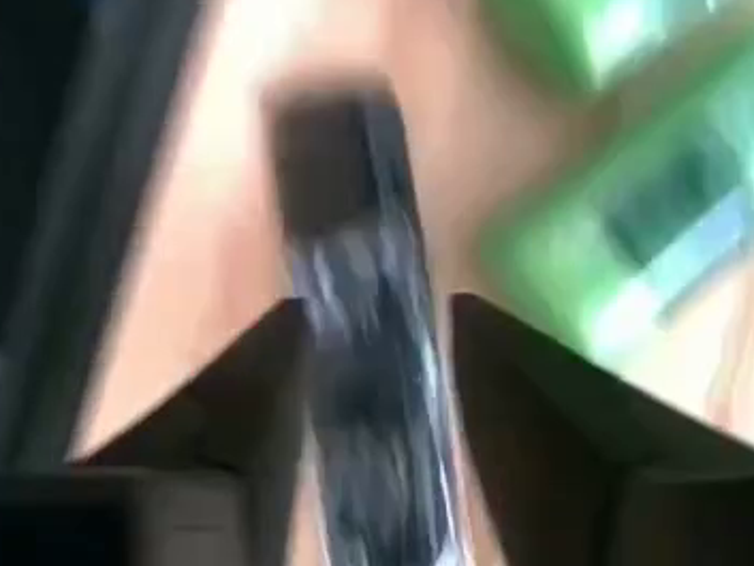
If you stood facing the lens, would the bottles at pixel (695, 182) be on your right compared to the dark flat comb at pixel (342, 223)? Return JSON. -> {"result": "no"}
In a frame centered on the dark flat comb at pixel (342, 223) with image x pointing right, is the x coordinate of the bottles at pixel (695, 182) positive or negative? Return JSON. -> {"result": "positive"}
